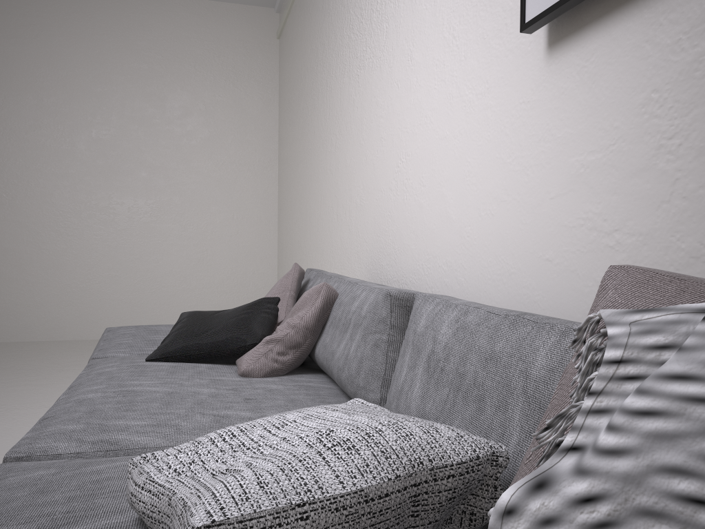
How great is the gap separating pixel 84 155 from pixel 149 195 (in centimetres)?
65

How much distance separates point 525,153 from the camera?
1.50 meters

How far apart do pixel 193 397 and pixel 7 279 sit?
15.4ft

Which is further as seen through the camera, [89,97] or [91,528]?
[89,97]

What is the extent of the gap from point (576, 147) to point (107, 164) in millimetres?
5230

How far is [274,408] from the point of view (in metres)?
1.55

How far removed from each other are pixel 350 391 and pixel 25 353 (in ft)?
14.1

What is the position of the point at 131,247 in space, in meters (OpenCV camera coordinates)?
(-2.29, -0.16, 5.68)

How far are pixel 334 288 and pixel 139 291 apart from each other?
4.18m

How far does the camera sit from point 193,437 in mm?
1357

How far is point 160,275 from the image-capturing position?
5.76 meters

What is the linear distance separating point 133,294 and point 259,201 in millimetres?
1468

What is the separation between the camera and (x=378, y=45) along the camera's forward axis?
2728 mm

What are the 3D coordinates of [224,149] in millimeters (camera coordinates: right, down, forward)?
(-1470, -1114, 5894)

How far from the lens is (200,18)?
19.0 feet

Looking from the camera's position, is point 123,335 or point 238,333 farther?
point 123,335

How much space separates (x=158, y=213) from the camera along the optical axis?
5742 mm

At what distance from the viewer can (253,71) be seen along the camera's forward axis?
5950mm

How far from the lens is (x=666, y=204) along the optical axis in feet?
3.46

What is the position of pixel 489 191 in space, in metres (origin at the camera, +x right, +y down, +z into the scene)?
(0.31, -0.21, 1.69)

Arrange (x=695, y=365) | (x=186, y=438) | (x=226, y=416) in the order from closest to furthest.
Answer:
1. (x=695, y=365)
2. (x=186, y=438)
3. (x=226, y=416)

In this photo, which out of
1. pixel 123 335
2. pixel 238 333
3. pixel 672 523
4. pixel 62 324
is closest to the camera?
pixel 672 523
